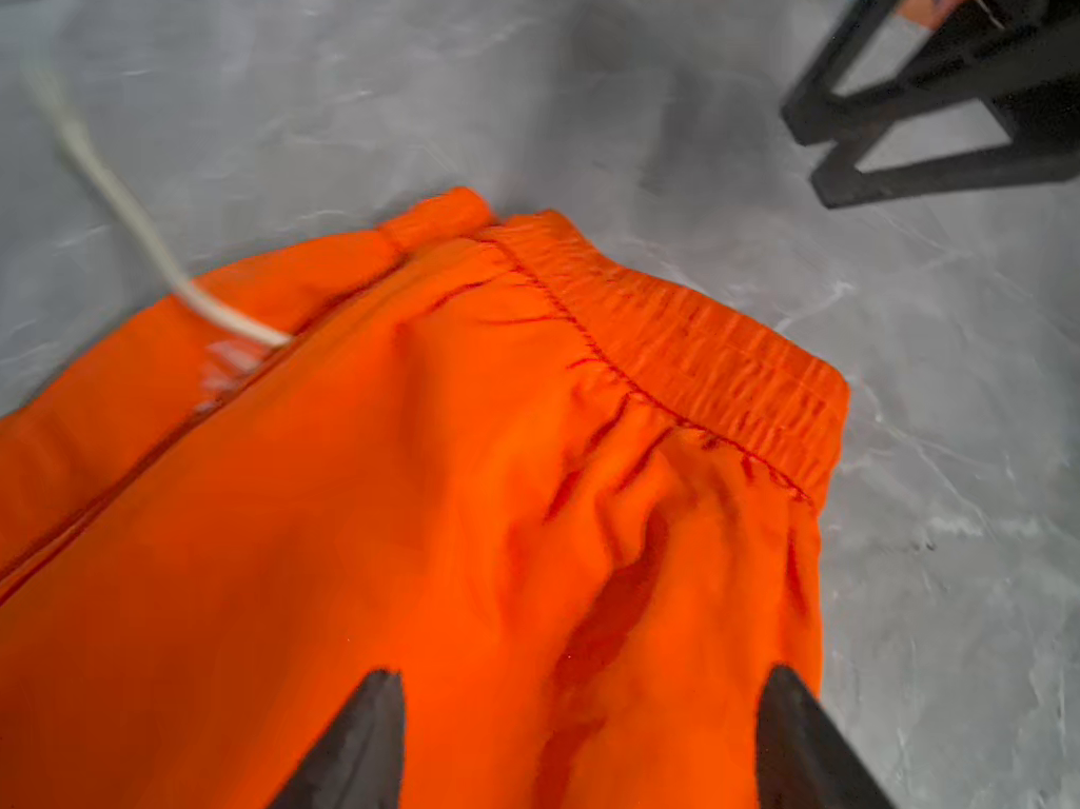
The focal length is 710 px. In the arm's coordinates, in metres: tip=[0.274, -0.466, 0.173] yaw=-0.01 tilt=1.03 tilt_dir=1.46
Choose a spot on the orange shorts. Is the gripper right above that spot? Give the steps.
Orange shorts: pixel (503, 493)
Going straight down, the gripper lands at: (500, 750)
Gap right in the picture ≈ -0.005 m
Gap up in the picture ≈ 0.070 m
Picture right, in the arm's axes = (cos(yaw), sin(yaw)) = (cos(-0.01), sin(-0.01)) = (1.000, -0.010)
Picture up, in the arm's axes = (-sin(yaw), cos(yaw)) = (0.010, 1.000)
Move = gap right × picture right + gap up × picture up = -0.005 × (1.000, -0.010) + 0.070 × (0.010, 1.000) = (-0.004, 0.070) m
Goal = tip + move = (0.274, -0.466) + (-0.004, 0.070) = (0.270, -0.396) m
Length of the move = √((-0.004)² + 0.070²) = 0.070 m
Lined up (within 0.02 m)? 0.070 ≥ 0.02, so no
